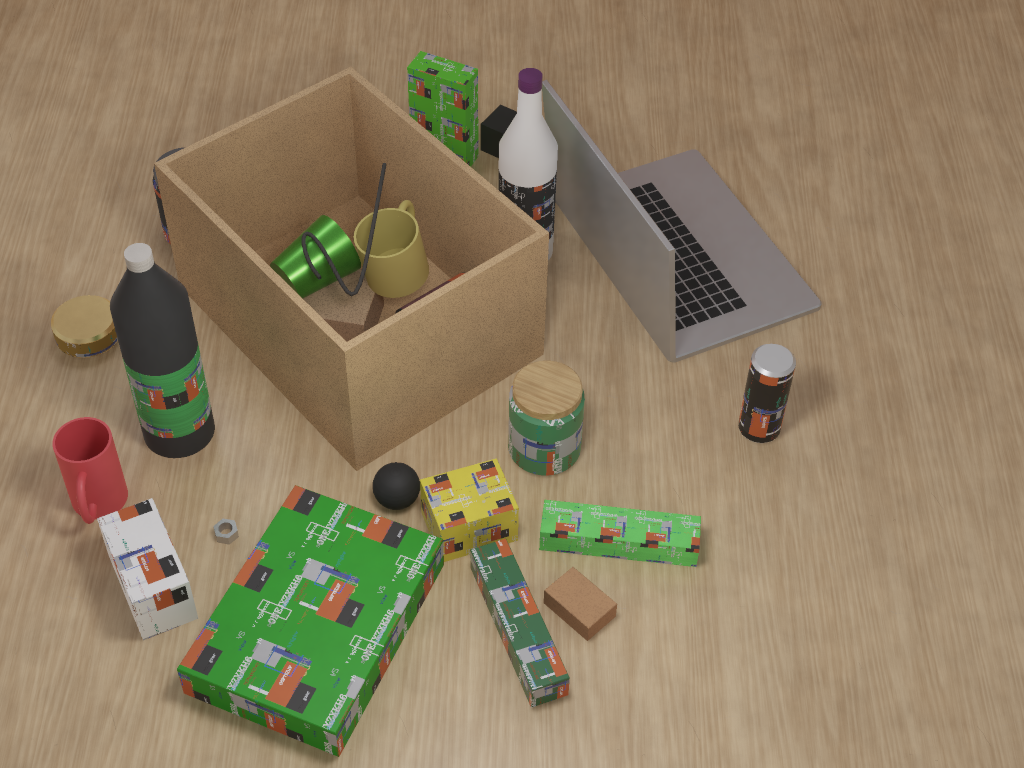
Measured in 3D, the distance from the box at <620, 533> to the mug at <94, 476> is 0.61 m.
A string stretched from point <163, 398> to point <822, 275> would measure 0.90 m.
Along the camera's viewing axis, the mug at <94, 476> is 1.82 m out.
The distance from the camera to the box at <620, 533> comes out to 1.83 m.
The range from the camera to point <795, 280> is 2.13 m.
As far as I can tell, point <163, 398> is 1.85 m from the camera.
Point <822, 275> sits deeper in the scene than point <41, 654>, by 0.40 m.
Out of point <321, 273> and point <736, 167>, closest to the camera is point <321, 273>.
